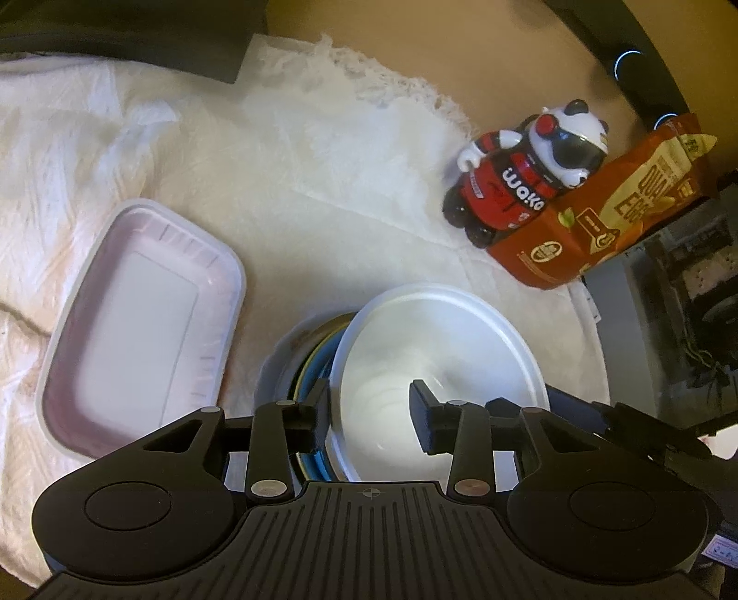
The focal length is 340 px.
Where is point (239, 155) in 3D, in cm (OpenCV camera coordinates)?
(-12.9, -13.9, 28.6)

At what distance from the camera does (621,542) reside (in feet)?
0.119

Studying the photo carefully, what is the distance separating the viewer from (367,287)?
34.6cm

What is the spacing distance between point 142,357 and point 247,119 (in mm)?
237

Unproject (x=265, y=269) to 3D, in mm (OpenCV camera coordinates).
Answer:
(-97, -29, 292)

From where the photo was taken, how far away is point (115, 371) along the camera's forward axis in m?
0.189

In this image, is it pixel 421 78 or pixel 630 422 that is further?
pixel 421 78

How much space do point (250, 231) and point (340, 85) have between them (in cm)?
19.8

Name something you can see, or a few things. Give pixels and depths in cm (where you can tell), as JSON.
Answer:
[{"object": "pink tray", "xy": [134, 322], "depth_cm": 20.8}, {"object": "white bowl", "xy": [438, 365]}]

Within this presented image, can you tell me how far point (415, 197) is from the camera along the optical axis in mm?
417

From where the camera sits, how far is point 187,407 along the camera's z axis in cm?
21.6

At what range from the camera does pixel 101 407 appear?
0.573ft

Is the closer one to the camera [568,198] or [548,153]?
[548,153]

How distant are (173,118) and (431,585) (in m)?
0.329

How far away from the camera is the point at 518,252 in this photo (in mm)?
460

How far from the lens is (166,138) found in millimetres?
223

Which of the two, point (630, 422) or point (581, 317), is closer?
point (630, 422)

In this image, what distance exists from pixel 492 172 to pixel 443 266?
131 millimetres
